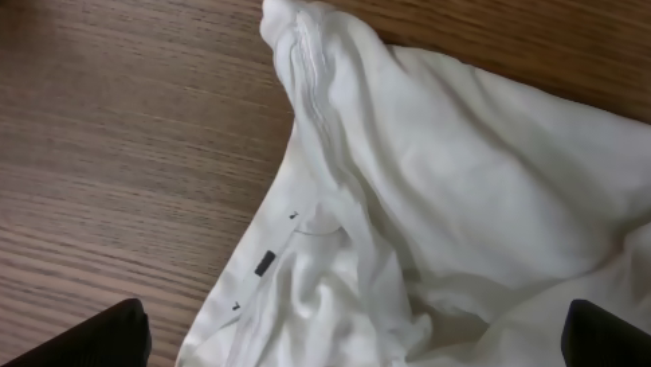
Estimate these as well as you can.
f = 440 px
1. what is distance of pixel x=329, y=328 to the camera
20.2 cm
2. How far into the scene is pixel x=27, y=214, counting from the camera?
21.0 cm
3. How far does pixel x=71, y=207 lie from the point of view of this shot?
20.7 cm
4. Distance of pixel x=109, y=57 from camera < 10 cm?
no
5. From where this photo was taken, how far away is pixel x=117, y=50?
18.3 cm
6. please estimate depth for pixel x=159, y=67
18.3 cm
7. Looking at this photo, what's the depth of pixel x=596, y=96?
17.2 cm
